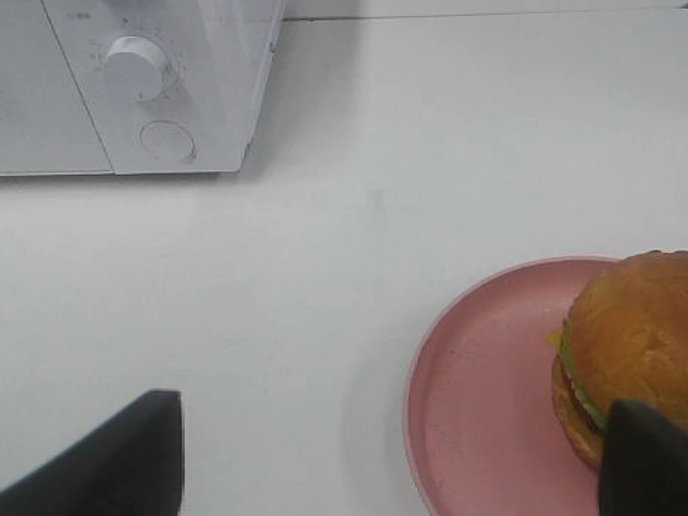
Input: What's the horizontal offset of the pink plate at column 486, row 444 from the tool tip in this view?
a. 1.9 inches right
b. 1.9 inches left
Output: a
Input: What is the forward (approach-axis) distance from the jaw tips to the pink plate at column 486, row 444?
a. 8.4 inches
b. 1.9 inches
c. 4.0 inches
d. 0.9 inches
Output: a
Input: Distance from the jaw tips to the burger at column 682, row 356 along the approach axis?
a. 11.0 inches
b. 6.1 inches
Output: b
Input: Relative to my fingertips, how far to the side is the burger at column 682, row 356?
a. 4.6 inches left
b. 4.6 inches right
Output: b
